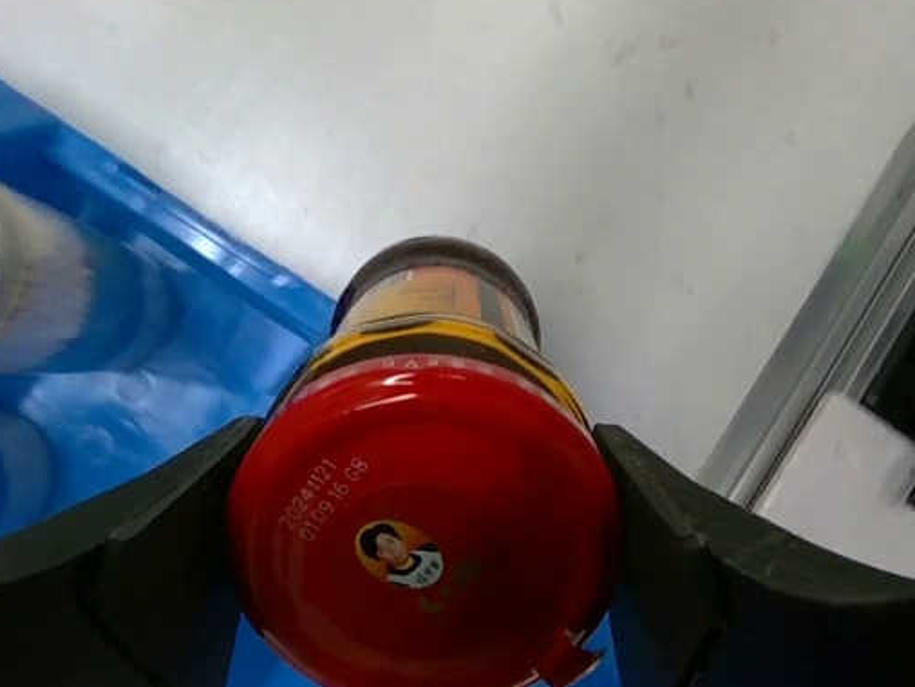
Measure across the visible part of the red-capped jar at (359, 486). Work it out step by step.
True span ≈ 6.0 cm
Opposite edges: (230, 509), (593, 445)
Apparent span = √((593 - 230)² + (509 - 445)²) = 369 px
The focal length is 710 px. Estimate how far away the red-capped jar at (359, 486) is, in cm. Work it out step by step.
Depth = focal length · true span / apparent span = 710 · 6.0 / 369 = 11.5 cm
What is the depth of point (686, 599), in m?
0.09
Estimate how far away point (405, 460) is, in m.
0.11
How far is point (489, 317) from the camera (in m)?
0.16
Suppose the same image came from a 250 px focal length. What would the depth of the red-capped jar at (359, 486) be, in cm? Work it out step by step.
Depth = focal length · true span / apparent span = 250 · 6.0 / 369 = 4.1 cm
